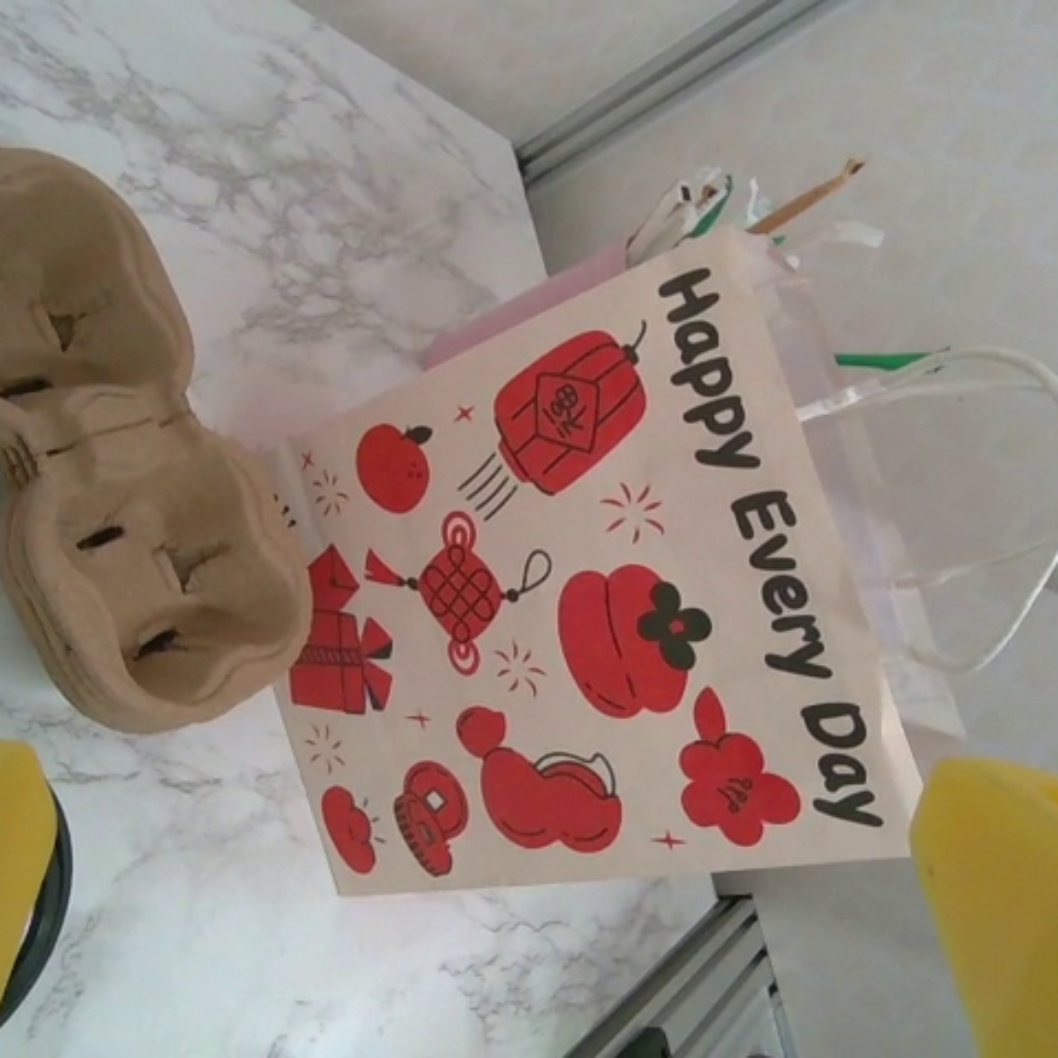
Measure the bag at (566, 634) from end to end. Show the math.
True span ≈ 20.4 cm
Opposite edges: (477, 350), (641, 873)
Apparent span = √((641 − 477)² + (873 − 350)²) = 548 px
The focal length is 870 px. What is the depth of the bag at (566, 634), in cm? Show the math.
Depth = focal length × true span ÷ apparent span = 870 × 20.4 ÷ 548 = 32.4 cm
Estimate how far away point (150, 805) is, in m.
0.346
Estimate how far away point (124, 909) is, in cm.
32.5
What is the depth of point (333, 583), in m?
0.382
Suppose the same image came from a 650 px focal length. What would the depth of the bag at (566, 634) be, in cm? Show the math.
Depth = focal length × true span ÷ apparent span = 650 × 20.4 ÷ 548 = 24.2 cm
